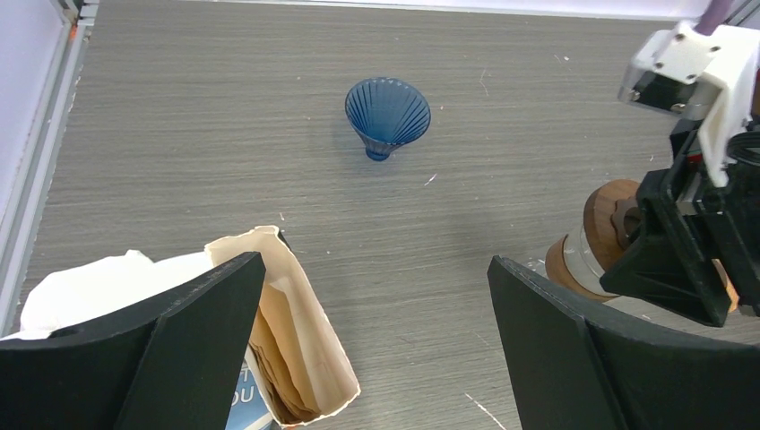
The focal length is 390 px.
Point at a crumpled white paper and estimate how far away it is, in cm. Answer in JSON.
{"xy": [90, 282], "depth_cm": 35.3}
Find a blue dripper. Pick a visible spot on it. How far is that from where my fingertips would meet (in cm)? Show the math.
Where the fingertips would meet: pixel (373, 264), depth ≈ 14.9 cm
Blue dripper: pixel (386, 111), depth ≈ 46.2 cm
Ahead = object depth − fingertip depth = 46.2 − 14.9 = 31.3 cm
Right of the fingertips ≈ 1.1 cm
Down from the fingertips ≈ -14.4 cm
Straight-line distance = √(ahead² + right² + down²) = √(31.3² + 1.1² + (-14.4)²) = 34.5 cm
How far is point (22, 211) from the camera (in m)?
0.419
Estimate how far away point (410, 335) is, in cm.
39.7
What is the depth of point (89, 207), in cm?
40.8
